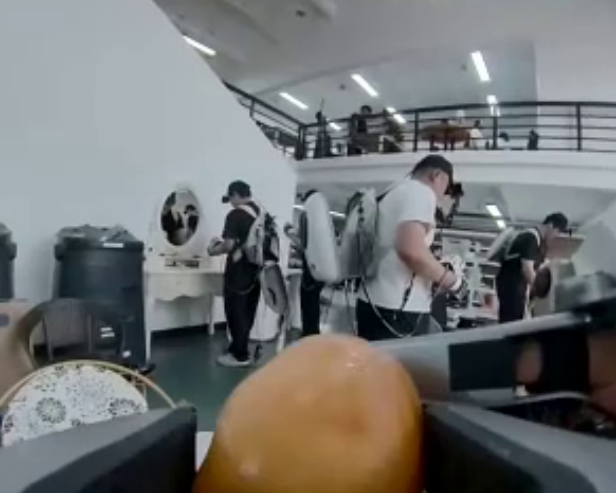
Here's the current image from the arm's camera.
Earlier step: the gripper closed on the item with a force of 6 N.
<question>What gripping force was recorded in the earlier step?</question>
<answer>6 N</answer>
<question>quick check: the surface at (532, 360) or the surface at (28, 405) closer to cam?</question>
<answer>The surface at (532, 360).</answer>
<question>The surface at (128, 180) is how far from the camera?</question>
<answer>2.57 m.</answer>
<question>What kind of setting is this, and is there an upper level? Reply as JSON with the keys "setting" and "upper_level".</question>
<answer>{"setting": "large indoor room with white walls", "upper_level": true}</answer>
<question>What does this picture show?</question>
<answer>A shiny orange-brown rounded object sits between dark gripper jaws, with several people wearing backpack-like gear and caps standing in a large white room behind it.</answer>
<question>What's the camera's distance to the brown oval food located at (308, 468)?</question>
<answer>0.06 m.</answer>
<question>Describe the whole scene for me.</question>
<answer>In the foreground, a smooth orange-brown object is between two dark gripper jaws, with a round white patterned item to the left. Behind it, people in caps and backpack-like gear stand around a bright indoor space, near a white dressing table with an oval mirror and a large black bin. Above them is a balcony with a dark railing and strip lights on the ceiling.</answer>
